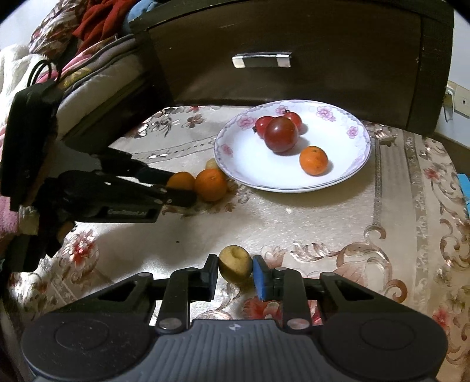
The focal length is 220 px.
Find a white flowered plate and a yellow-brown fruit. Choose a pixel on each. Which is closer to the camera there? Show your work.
White flowered plate: at (347, 173), depth: about 18.3 cm
Yellow-brown fruit: at (235, 268), depth: about 13.1 cm
Compare the depths: 13.1 < 18.3
Closer to the camera: yellow-brown fruit
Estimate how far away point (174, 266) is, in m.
0.197
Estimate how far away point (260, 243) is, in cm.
19.4
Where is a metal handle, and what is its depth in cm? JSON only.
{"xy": [261, 59], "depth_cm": 25.8}
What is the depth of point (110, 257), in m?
0.217
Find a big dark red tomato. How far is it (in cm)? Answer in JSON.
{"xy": [280, 134], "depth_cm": 22.9}
